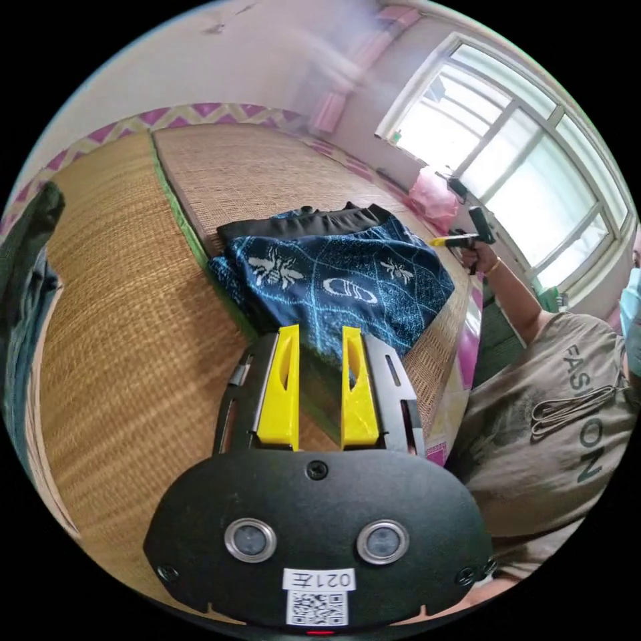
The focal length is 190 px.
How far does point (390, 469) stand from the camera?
4.6 centimetres

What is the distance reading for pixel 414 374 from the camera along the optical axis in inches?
12.42

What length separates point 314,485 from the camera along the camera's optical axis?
42 mm

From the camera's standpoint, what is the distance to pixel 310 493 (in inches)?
1.60

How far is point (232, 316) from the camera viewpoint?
8.68 inches

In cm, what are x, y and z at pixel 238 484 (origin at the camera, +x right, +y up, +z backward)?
(-2.5, -4.6, -4.1)

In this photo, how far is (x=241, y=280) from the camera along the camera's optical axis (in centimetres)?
23.7

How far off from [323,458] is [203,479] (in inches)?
1.53

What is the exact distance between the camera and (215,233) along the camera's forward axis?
0.920ft

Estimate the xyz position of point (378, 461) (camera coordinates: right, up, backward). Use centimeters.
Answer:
(1.7, -4.1, -4.8)

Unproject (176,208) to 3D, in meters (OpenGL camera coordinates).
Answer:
(-0.290, 0.236, -0.265)

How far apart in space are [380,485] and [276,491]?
3.0cm

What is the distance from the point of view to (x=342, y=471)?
0.046 m

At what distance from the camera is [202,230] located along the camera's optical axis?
0.270 meters

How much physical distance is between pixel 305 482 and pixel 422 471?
0.036 meters
